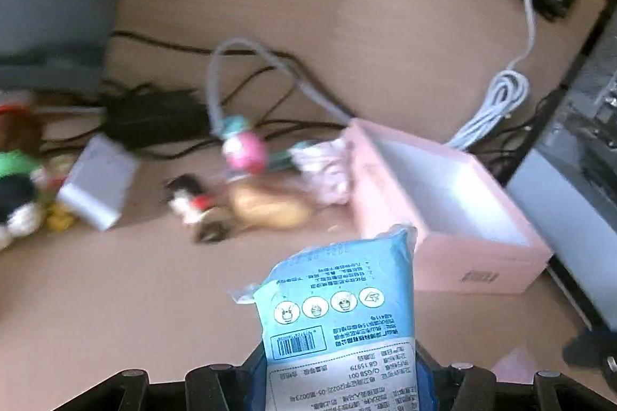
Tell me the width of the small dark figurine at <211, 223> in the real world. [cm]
2.9
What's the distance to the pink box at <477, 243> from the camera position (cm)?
33.9
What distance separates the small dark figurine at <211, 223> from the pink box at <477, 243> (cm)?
22.5
